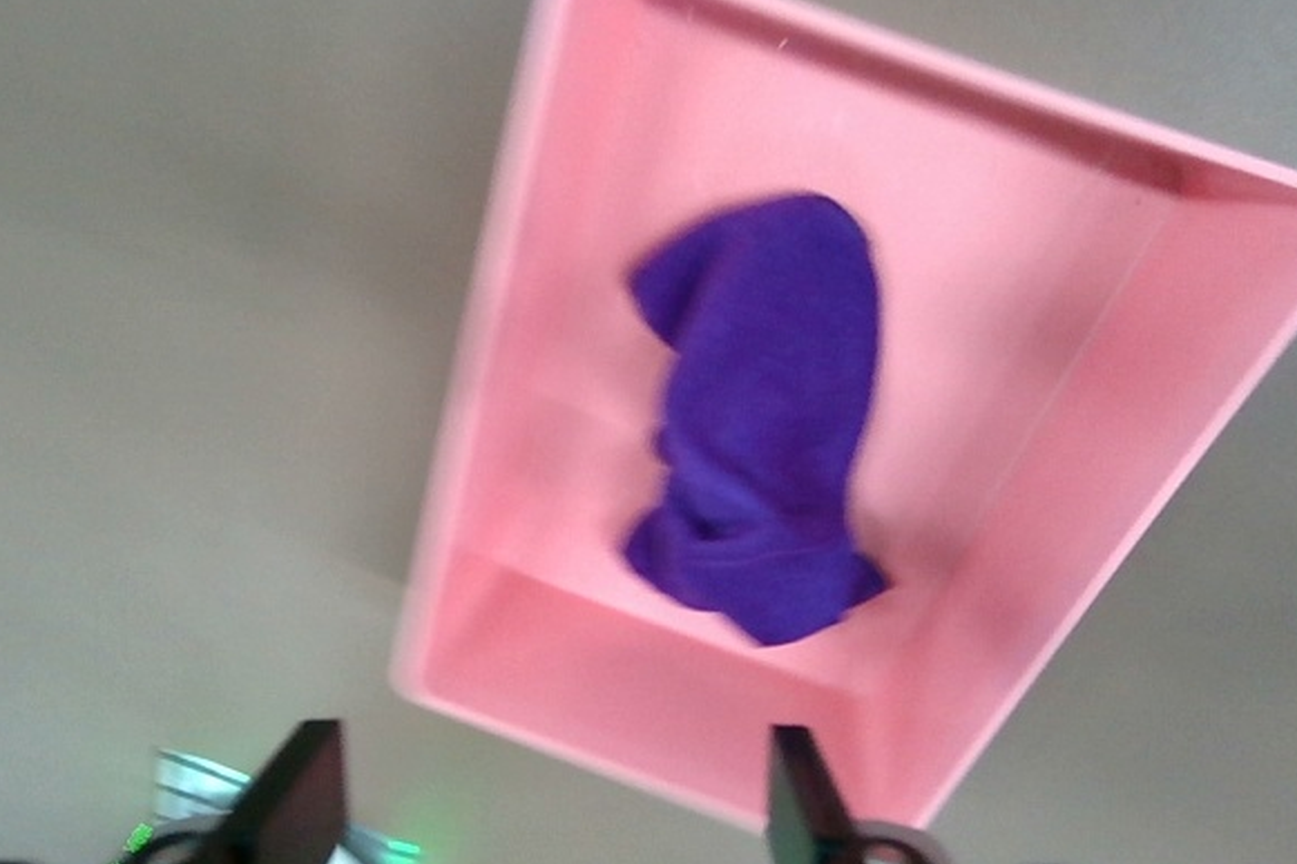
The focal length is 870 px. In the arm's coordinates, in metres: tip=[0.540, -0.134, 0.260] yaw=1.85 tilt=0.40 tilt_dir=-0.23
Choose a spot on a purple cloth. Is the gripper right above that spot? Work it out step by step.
Purple cloth: pixel (762, 293)
Spot straight below the gripper: (697, 346)
Offset right in the image ≈ 0.025 m
Offset up in the image ≈ 0.022 m
Image right, in the arm's axes = (cos(yaw), sin(yaw)) = (cos(1.85), sin(1.85)) = (-0.276, 0.961)
Image up, in the arm's axes = (-sin(yaw), cos(yaw)) = (-0.961, -0.276)
Move = offset right * image right + offset up * image up = 0.025 * (-0.276, 0.961) + 0.022 * (-0.961, -0.276) = (-0.028, 0.018) m
Target = tip + move = (0.540, -0.134) + (-0.028, 0.018) = (0.512, -0.116) m
Distance to move = sqrt((-0.028)^2 + 0.018^2) = 0.033 m
Lined up (within 0.02 m)? 0.033 >= 0.02, so no
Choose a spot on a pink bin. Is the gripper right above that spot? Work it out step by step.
Pink bin: pixel (1099, 275)
Spot straight below the gripper: (697, 346)
Offset right in the image ≈ 0.160 m
Offset up in the image ≈ 0.029 m
Image right, in the arm's axes = (cos(yaw), sin(yaw)) = (cos(1.85), sin(1.85)) = (-0.276, 0.961)
Image up, in the arm's axes = (-sin(yaw), cos(yaw)) = (-0.961, -0.276)
Move = offset right * image right + offset up * image up = 0.160 * (-0.276, 0.961) + 0.029 * (-0.961, -0.276) = (-0.072, 0.146) m
Target = tip + move = (0.540, -0.134) + (-0.072, 0.146) = (0.468, 0.012) m
Distance to move = sqrt((-0.072)^2 + 0.146^2) = 0.163 m
Lined up (within 0.02 m)? 0.163 >= 0.02, so no
